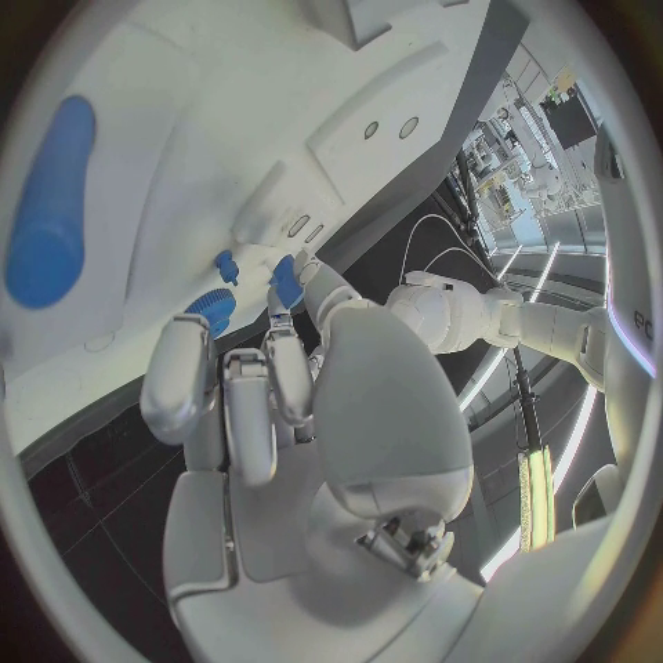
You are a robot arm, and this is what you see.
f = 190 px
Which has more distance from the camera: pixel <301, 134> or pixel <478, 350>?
Pixel <478, 350> is deeper.
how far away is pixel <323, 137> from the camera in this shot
Depth: 9 cm.
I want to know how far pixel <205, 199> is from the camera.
About 7 cm.
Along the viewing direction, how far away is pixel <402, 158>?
Depth: 16 cm.
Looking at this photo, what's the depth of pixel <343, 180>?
Its depth is about 14 cm.
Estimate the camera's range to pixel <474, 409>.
240 cm from the camera.
